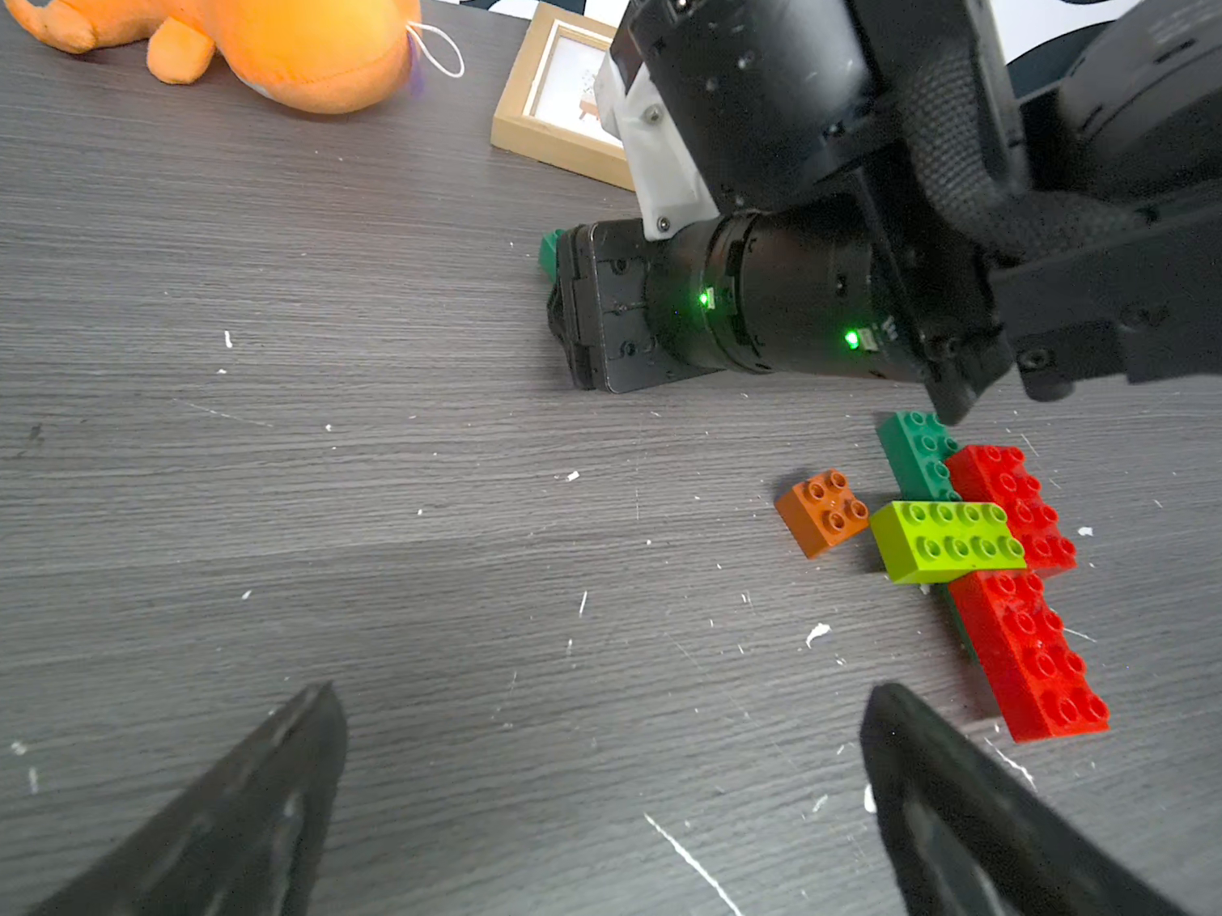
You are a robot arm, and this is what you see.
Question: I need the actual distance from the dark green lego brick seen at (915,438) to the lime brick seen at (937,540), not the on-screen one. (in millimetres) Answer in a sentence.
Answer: The dark green lego brick seen at (915,438) and the lime brick seen at (937,540) sit about 77mm from each other.

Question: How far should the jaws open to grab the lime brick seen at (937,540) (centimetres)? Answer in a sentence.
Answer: The real-world width of the lime brick seen at (937,540) is close to 3.5cm.

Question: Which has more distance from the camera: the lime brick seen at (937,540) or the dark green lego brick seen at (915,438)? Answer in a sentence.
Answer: In terms of distance to the camera, between the dark green lego brick seen at (915,438) and the lime brick seen at (937,540) the larger belongs to the dark green lego brick.

